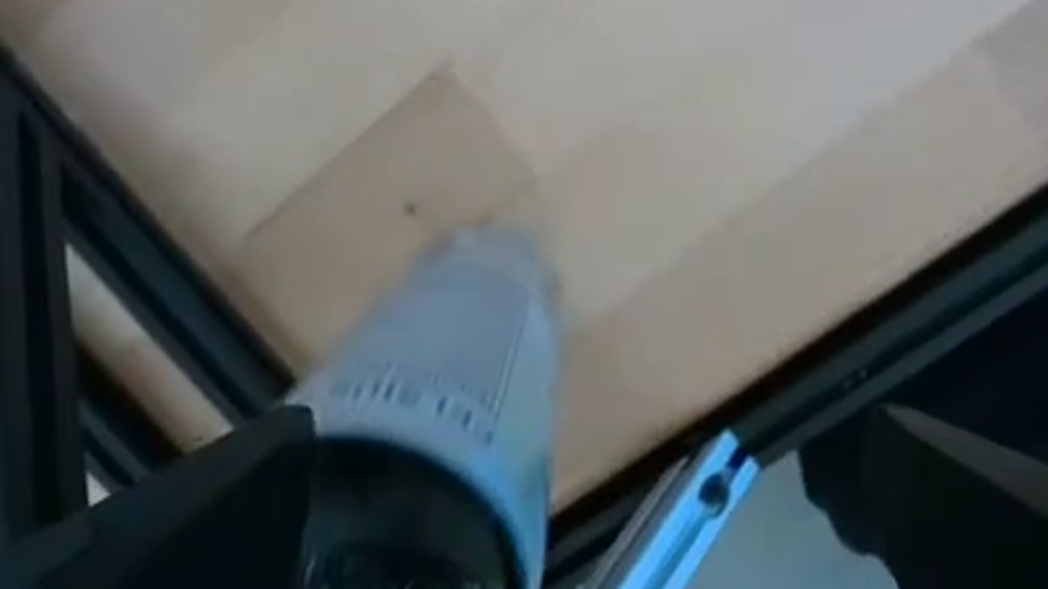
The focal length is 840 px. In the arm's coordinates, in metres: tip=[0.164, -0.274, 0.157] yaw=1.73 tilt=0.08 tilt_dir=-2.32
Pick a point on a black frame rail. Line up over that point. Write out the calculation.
Black frame rail: pixel (1, 263)
Spot straight below the gripper: (561, 204)
Error right in the picture ≈ -0.149 m
Error up in the picture ≈ -0.005 m
Picture right, in the arm's axes = (cos(yaw), sin(yaw)) = (cos(1.73), sin(1.73)) = (-0.159, 0.987)
Picture up, in the arm's axes = (-sin(yaw), cos(yaw)) = (-0.987, -0.159)
Move = error right × picture right + error up × picture up = -0.149 × (-0.159, 0.987) + (-0.005) × (-0.987, -0.159) = (0.029, -0.146) m
New position = tip + move = (0.164, -0.274) + (0.029, -0.146) = (0.193, -0.420) m
Length of the move = √(0.029² + (-0.146)²) = 0.149 m
Lined up before the move (within 0.02 m)? 0.149 ≥ 0.02, so no
